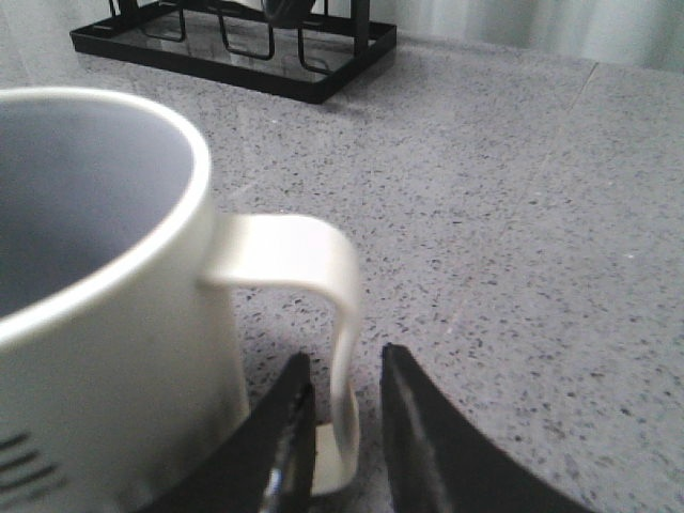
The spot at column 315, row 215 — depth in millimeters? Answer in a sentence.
The camera is 242 mm from the spot at column 315, row 215.
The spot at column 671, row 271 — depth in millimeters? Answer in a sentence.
The camera is 210 mm from the spot at column 671, row 271.
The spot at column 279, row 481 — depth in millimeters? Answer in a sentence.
The camera is 68 mm from the spot at column 279, row 481.
